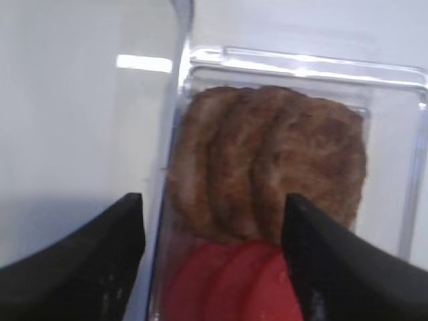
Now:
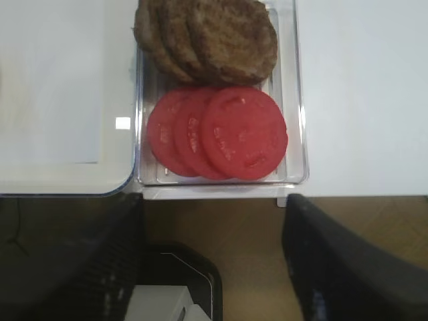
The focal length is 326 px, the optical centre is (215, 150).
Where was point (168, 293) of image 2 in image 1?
hidden
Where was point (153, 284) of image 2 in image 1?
hidden
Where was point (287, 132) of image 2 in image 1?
hidden
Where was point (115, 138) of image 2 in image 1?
hidden
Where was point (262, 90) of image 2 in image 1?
hidden
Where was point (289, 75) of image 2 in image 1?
[370, 215]
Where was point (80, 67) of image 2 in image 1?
[70, 163]
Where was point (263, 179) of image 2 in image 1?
out of view
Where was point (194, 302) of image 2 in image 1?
hidden
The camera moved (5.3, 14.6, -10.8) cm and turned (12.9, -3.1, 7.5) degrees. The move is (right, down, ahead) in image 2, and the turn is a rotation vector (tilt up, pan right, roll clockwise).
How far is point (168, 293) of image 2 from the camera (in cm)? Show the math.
Same point in image 1: hidden, so can't triangulate
Estimated depth: about 82.7 cm
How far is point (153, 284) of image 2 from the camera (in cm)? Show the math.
Same point in image 1: hidden, so can't triangulate
Estimated depth: about 92.6 cm
